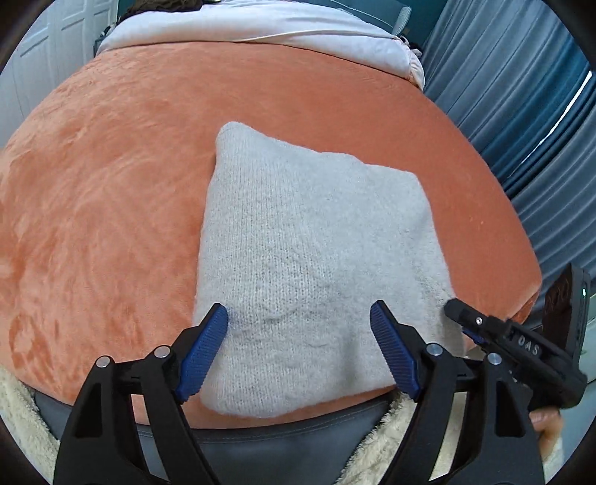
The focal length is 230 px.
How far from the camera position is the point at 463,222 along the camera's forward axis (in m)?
0.381

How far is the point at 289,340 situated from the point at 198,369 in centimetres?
6.7

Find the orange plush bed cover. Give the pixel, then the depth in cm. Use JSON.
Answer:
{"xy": [111, 178], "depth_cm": 20.9}

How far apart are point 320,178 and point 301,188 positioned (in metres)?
0.030

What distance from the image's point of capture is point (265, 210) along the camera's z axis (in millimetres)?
169

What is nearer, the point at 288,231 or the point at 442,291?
the point at 288,231

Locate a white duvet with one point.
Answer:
[260,34]

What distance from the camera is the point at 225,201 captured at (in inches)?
6.82

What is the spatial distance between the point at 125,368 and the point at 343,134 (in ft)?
1.448

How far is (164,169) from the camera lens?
0.783ft

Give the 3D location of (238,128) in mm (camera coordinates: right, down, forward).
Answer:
(-64, -126, 223)

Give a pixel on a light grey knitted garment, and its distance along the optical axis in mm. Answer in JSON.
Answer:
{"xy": [309, 239], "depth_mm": 166}

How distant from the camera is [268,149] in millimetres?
211

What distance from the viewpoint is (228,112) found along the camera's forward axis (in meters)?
0.330

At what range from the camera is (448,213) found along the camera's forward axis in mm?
375

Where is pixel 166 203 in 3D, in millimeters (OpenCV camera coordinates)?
(-143, -44, 218)

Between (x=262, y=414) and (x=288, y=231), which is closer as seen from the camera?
(x=262, y=414)

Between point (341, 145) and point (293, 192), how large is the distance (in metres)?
0.233

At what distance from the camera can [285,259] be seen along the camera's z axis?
0.153m

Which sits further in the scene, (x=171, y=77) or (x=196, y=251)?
(x=171, y=77)
